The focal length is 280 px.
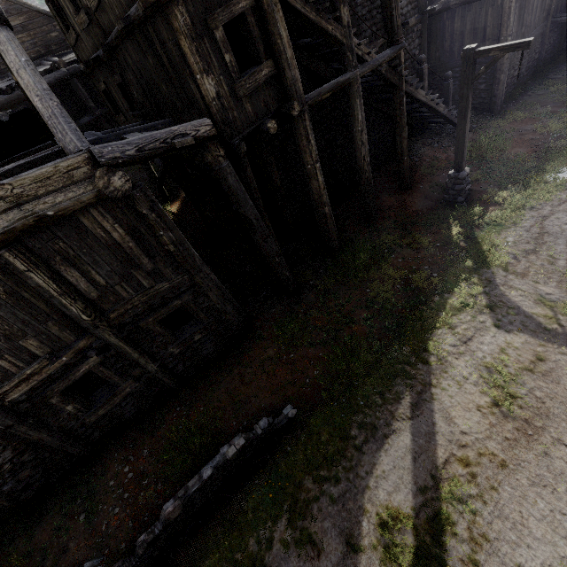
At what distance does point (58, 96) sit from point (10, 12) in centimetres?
438

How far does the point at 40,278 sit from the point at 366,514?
719cm

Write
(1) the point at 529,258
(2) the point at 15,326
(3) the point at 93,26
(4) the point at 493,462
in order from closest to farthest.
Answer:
1. (4) the point at 493,462
2. (2) the point at 15,326
3. (1) the point at 529,258
4. (3) the point at 93,26

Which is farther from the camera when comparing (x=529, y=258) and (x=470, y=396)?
(x=529, y=258)

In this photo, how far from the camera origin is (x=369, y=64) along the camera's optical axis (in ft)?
28.4

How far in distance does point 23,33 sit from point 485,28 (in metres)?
24.4

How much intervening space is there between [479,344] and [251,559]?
6277 mm

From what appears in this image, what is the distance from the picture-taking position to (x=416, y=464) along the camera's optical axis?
5.16 meters

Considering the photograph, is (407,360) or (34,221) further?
(407,360)

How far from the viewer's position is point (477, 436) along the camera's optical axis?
17.2ft

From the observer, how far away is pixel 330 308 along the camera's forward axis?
8.76 meters

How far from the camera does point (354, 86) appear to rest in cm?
861

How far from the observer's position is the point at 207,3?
580 centimetres

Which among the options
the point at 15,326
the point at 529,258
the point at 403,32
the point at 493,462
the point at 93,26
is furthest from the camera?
the point at 403,32

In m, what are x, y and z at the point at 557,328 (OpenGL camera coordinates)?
(6.10, -1.00, -6.31)

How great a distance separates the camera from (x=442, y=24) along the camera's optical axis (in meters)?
14.4

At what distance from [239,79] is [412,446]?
341 inches

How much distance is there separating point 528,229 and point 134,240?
36.1 ft

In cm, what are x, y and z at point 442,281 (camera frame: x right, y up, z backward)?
(465, 6, -829)

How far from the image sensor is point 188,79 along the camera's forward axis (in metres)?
6.41

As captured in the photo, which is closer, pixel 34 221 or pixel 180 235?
pixel 34 221

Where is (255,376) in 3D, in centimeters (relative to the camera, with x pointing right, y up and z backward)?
(-75, -251, -762)

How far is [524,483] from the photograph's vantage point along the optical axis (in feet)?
15.1
